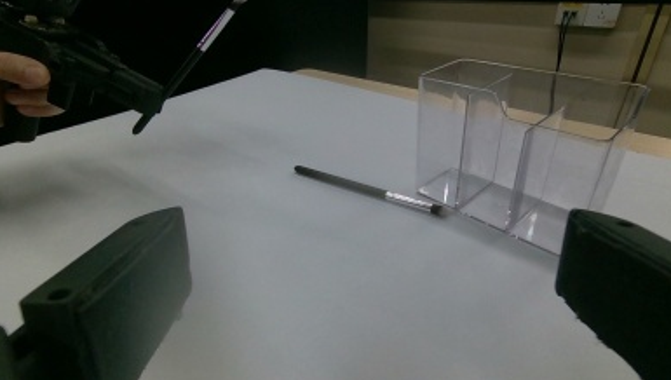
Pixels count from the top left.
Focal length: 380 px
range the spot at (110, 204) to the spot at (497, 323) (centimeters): 33.2
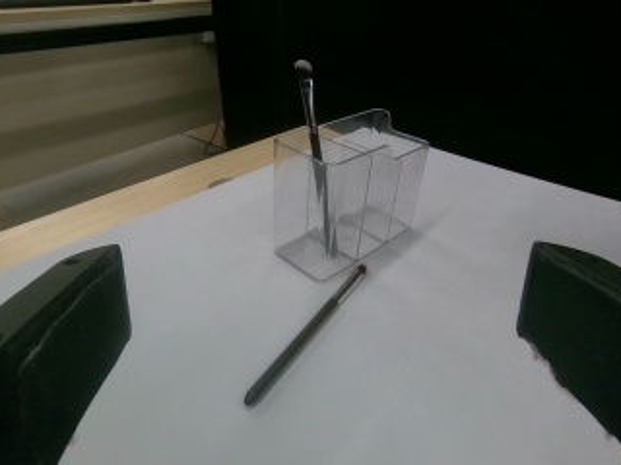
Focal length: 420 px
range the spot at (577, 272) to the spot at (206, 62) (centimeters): 179.9
